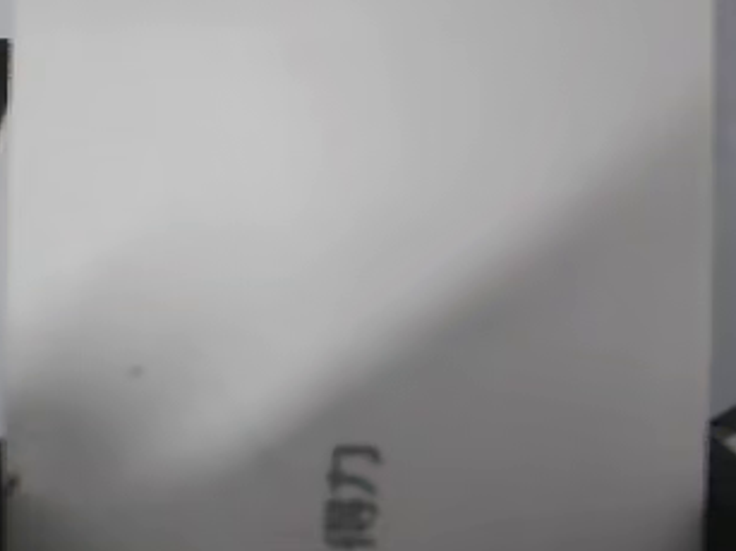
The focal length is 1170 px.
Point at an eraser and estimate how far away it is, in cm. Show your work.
Position in the image: (353, 283)
Edges: (8, 349), (708, 349)
Apparent span = 708 - 8 = 700 px
True span ~ 6.0 cm
Depth = focal length * true span / apparent span = 1170 * 6.0 / 700 = 10.0 cm
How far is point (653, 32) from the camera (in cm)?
10.0
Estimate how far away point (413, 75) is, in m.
0.100
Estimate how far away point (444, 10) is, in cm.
10.0
